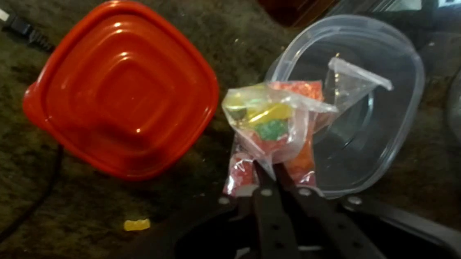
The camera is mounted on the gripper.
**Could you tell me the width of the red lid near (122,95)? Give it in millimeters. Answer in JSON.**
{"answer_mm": 155}

